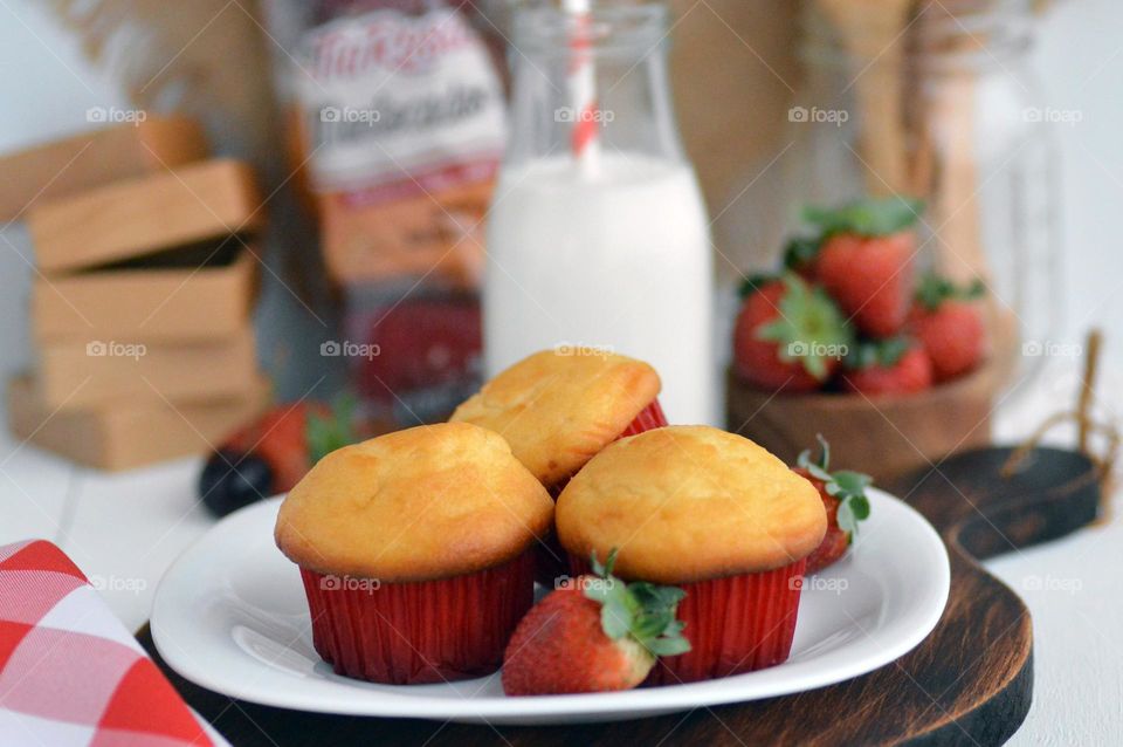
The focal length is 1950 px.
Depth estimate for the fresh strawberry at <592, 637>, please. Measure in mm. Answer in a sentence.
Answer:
The range from the camera to the fresh strawberry at <592, 637> is 488 millimeters.
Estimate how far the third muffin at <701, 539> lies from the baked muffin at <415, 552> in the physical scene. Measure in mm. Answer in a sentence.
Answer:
The segment joining the baked muffin at <415, 552> and the third muffin at <701, 539> has a length of 75 millimeters.
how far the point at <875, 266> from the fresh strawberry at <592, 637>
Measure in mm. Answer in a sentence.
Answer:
Measured point to point, the point at <875, 266> and the fresh strawberry at <592, 637> are 299 millimeters apart.
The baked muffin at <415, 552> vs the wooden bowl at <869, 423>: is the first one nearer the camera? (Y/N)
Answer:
Y
